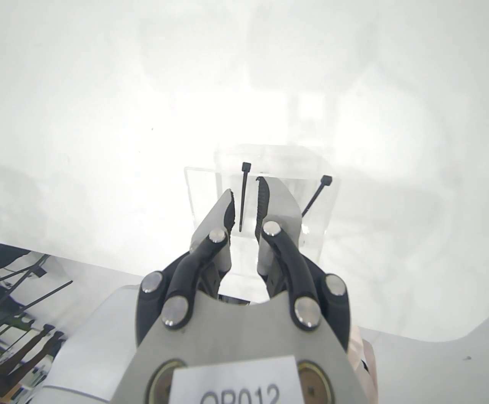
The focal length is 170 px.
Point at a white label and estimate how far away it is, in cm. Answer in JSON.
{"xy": [270, 380], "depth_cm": 4.4}
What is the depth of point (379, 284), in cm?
17.0
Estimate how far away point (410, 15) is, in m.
0.087
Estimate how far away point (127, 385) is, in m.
0.045
